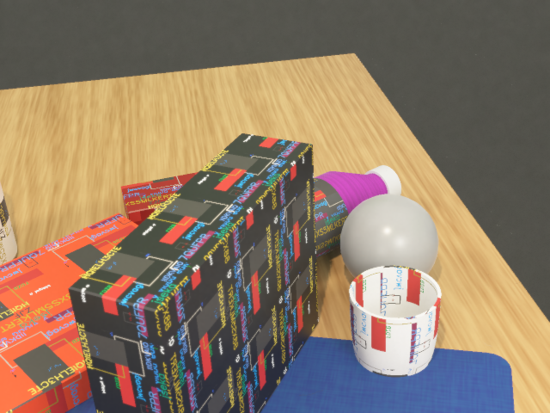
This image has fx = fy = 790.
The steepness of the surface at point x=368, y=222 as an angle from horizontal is 38°.
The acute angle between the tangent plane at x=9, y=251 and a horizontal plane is 90°.
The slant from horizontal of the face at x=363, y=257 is 78°.
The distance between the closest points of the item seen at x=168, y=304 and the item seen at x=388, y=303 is 0.03 metres.
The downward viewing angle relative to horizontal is 30°.
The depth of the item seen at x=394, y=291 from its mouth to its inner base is 0.04 metres.
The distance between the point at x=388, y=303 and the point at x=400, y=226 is 0.05 metres.
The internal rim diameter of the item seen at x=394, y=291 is 0.05 metres.
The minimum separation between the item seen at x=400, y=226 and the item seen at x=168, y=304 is 0.03 metres.
